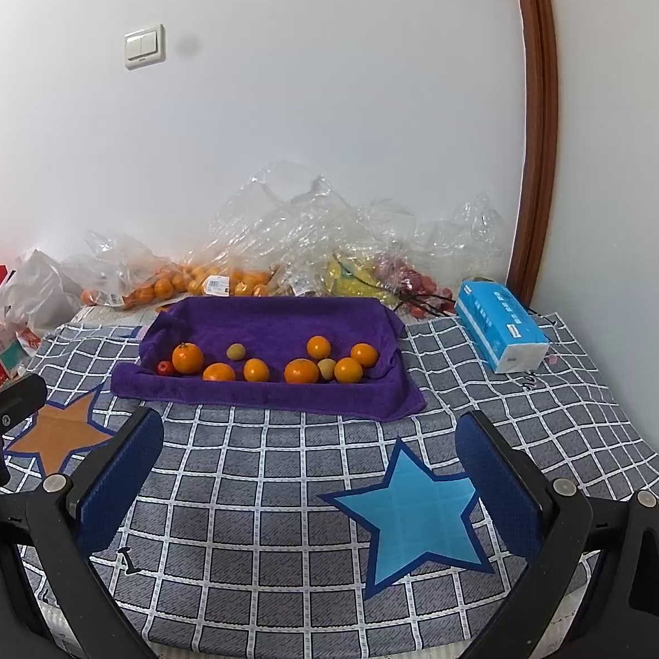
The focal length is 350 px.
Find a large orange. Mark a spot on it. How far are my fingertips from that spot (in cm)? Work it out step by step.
Where the fingertips would meet: pixel (312, 408), depth ~ 12.9 cm
Large orange: pixel (301, 369), depth ~ 41.7 cm
Forward = object depth - fingertip depth = 41.7 - 12.9 = 28.8 cm
Right of the fingertips ~ -1.1 cm
Down from the fingertips ~ 3.3 cm
Total distance = sqrt(forward**2 + right**2 + down**2) = sqrt(28.8**2 + (-1.1)**2 + 3.3**2) = 29.0 cm
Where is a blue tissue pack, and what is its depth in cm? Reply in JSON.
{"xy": [506, 336], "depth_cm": 40.5}
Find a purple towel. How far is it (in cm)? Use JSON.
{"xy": [273, 328], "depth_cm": 54.3}
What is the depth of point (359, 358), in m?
0.443
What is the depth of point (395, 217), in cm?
50.7
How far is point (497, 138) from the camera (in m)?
0.568
